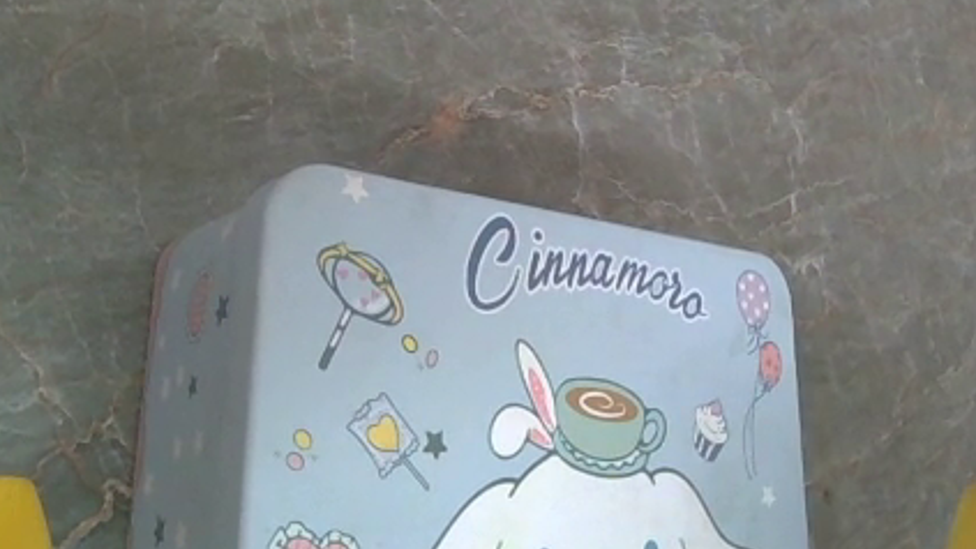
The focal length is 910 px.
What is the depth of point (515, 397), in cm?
20.6
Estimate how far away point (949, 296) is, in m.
0.496
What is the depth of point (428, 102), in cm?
30.6
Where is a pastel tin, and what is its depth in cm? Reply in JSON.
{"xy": [474, 460], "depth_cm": 19.6}
